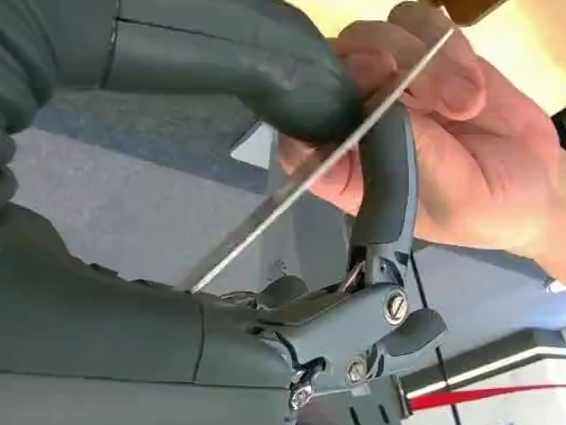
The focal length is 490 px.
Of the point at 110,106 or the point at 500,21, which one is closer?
the point at 500,21

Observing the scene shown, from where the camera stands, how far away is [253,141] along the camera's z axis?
5.356 feet

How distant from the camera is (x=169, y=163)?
5.674ft

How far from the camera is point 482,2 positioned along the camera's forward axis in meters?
0.217

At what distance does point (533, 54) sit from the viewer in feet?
1.451

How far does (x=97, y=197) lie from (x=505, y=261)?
2.454 metres

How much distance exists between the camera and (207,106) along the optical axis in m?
1.507

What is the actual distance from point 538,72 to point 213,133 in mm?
1257

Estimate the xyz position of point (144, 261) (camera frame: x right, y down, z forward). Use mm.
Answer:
(-629, 224, 2347)

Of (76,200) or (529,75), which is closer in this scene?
(529,75)

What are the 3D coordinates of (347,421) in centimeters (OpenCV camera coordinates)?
(14.7, 46.7, 108.8)

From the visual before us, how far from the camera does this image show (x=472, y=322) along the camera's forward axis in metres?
4.096

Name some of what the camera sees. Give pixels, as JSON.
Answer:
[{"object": "thin card", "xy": [318, 161]}]

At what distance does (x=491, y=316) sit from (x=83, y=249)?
3.341m

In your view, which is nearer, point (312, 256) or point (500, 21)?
point (500, 21)

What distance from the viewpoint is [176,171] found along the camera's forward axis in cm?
177.1

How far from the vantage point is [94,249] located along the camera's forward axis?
2.178 metres

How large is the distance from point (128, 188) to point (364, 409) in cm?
114.6
